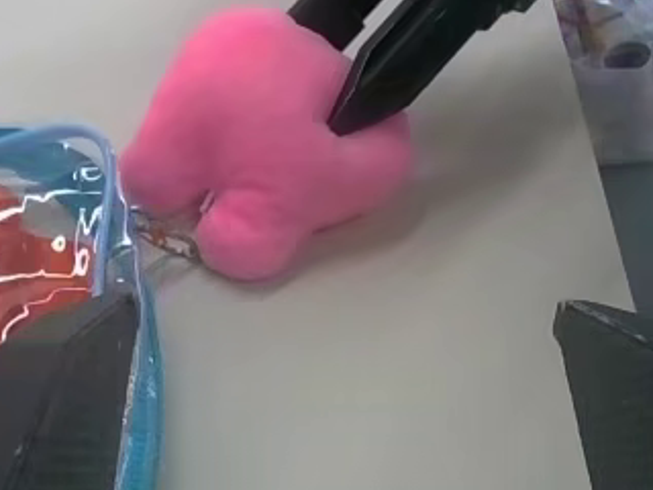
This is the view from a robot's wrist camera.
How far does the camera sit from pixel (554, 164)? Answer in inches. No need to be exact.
13
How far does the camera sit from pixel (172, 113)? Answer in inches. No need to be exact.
11
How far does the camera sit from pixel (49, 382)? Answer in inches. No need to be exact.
3
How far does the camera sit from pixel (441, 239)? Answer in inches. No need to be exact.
12
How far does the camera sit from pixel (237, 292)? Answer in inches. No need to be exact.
11
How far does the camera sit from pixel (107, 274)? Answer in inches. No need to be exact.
10
